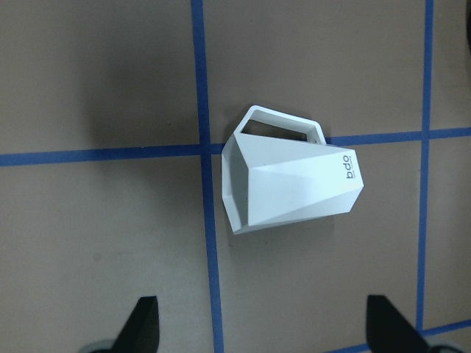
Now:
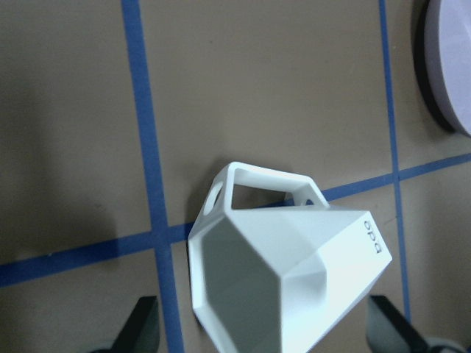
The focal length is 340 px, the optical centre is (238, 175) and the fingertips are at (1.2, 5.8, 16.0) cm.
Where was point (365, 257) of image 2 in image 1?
[334, 178]
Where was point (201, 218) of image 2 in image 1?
[230, 140]
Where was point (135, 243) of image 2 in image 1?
[189, 150]
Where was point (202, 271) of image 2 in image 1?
[228, 174]
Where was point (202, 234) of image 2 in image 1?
[227, 149]
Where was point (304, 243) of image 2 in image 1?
[277, 156]
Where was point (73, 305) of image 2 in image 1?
[152, 178]
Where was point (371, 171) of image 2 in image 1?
[395, 127]
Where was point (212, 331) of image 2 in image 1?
[230, 213]
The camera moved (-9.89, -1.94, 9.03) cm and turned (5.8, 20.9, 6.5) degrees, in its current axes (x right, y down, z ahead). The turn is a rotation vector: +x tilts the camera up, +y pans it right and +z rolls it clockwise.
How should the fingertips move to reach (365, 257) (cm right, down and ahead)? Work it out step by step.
In image 1: (334, 178)
Lens distortion: small
With the camera's turn undone = (334, 178) rotated by (-5.8, -20.9, -6.5) degrees = (209, 209)
Shift in x = 209 - 365 = -156 px
Pixels from centre = 209 - 238 = -29 px
Depth = (focal length * move right - pixels from centre * move ahead) / shift = (340 * (-9.89) - (-29) * 9.03) / (-156) = (-3362.6 - (-261.87)) / (-156) = -3100.73 / (-156) = 19.9 cm
Right of the camera = (x - centre x) * depth / focal length = (365 - 238) * 19.9 / 340 = 7.4 cm
Down from the camera = (y - centre y) * depth / focal length = (257 - 175) * 19.9 / 340 = 4.8 cm
From the fingertips = (right, down, depth) - fingertips = (7.4, 4.8, 19.9) - (1.2, 5.8, 16.0) = (6.2, -1.0, 3.9) cm
Between the fingers? no
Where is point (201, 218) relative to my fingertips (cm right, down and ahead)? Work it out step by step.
In image 1: (230, 140)
Lens distortion: small
With the camera's turn undone = (230, 140) rotated by (-5.8, -20.9, -6.5) degrees = (97, 182)
Shift in x = 97 - 201 = -104 px
Pixels from centre = 97 - 238 = -141 px
Depth = (focal length * move right - pixels from centre * move ahead) / shift = (340 * (-9.89) - (-141) * 9.03) / (-104) = (-3362.6 - (-1273.23)) / (-104) = -2089.37 / (-104) = 20.1 cm
Right of the camera = (x - centre x) * depth / focal length = (201 - 238) * 20.1 / 340 = -2.2 cm
Down from the camera = (y - centre y) * depth / focal length = (218 - 175) * 20.1 / 340 = 2.5 cm
From the fingertips = (right, down, depth) - fingertips = (-2.2, 2.5, 20.1) - (1.2, 5.8, 16.0) = (-3.4, -3.3, 4.1) cm
Between the fingers? no
